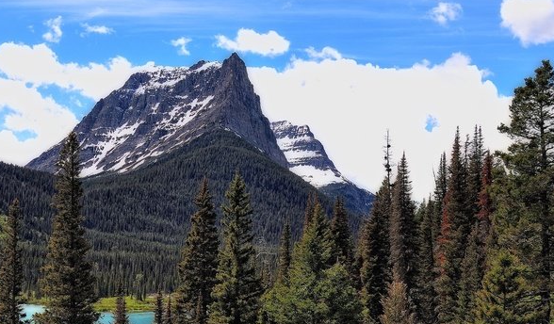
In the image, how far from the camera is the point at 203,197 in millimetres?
43908

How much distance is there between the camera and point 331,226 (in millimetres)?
60290

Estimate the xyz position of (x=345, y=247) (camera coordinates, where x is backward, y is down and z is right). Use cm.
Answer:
(-6439, 991, 779)

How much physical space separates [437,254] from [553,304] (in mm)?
29319

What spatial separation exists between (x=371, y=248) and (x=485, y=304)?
30.6 m

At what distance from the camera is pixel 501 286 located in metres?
28.8

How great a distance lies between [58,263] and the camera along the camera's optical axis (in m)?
30.3

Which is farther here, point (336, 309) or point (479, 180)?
point (479, 180)

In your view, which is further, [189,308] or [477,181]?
[477,181]

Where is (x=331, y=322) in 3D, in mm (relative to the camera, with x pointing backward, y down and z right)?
(-31606, 9233, 3079)

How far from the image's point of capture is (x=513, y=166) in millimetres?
28993

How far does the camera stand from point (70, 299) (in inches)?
1172

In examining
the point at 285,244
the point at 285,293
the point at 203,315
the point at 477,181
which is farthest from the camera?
the point at 477,181

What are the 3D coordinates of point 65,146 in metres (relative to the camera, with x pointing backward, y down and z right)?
(-31.32, -0.89, -12.22)

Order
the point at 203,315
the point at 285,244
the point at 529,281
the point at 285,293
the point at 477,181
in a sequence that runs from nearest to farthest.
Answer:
the point at 529,281 → the point at 285,293 → the point at 203,315 → the point at 285,244 → the point at 477,181

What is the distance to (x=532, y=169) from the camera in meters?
28.6

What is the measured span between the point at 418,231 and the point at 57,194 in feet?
145

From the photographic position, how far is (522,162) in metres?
28.6

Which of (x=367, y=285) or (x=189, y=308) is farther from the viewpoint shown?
(x=367, y=285)

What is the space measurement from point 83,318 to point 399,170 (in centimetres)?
4540

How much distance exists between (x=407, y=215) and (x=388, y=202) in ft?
27.6

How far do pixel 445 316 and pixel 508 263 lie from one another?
2444 centimetres

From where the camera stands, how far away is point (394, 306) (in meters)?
40.9
